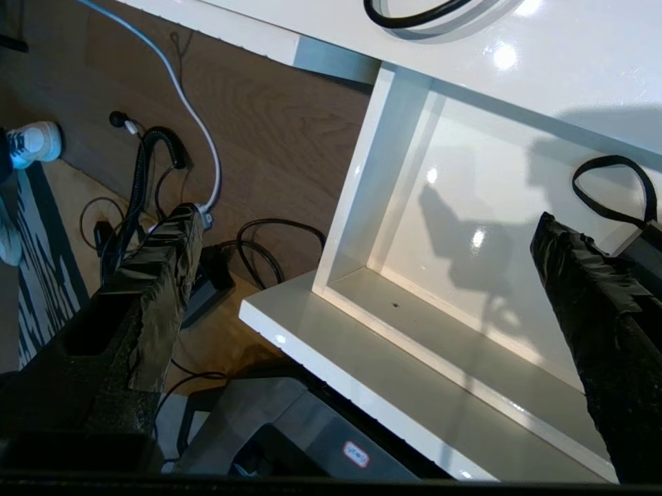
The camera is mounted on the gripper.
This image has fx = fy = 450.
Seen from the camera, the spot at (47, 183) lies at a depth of 1363 millimetres.
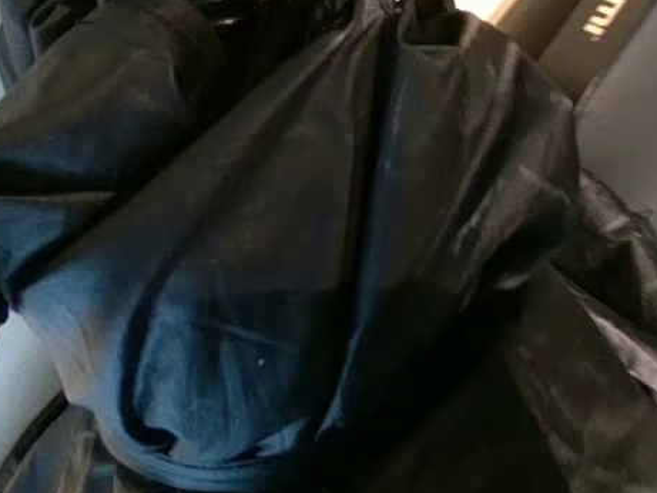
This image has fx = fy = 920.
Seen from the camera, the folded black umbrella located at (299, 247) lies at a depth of 104 millimetres.
